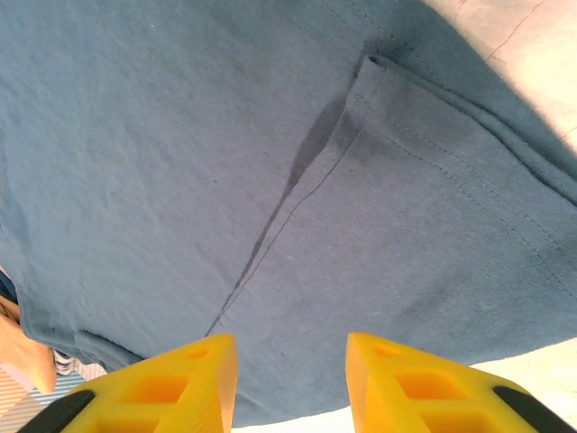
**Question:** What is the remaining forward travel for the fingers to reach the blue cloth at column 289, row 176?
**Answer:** About 3.5 inches, forward only.

